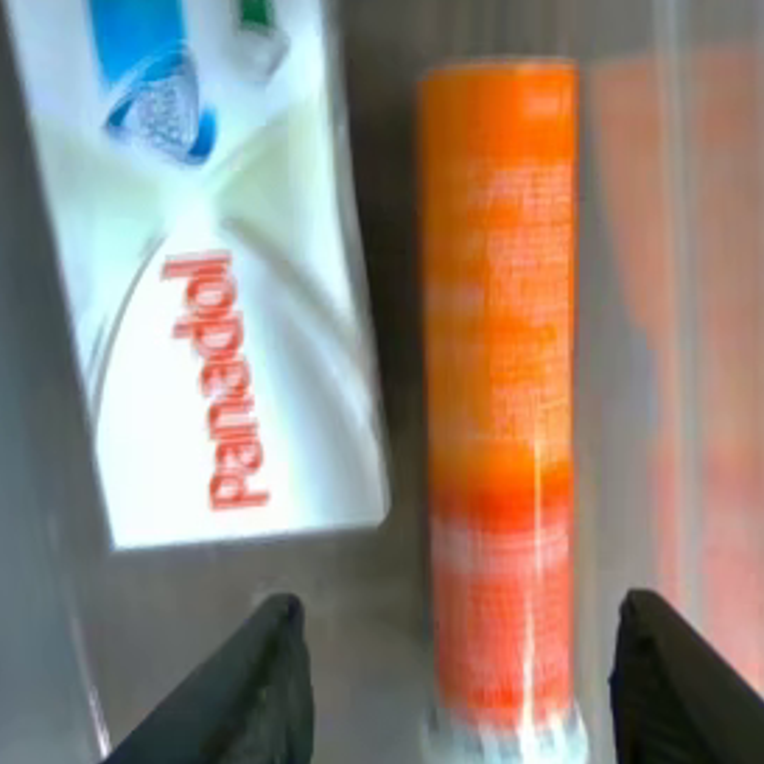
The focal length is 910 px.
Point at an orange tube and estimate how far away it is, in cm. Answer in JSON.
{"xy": [496, 107], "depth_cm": 15.2}
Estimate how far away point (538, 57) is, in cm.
18.3
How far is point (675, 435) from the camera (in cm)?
20.4
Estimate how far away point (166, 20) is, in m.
0.147
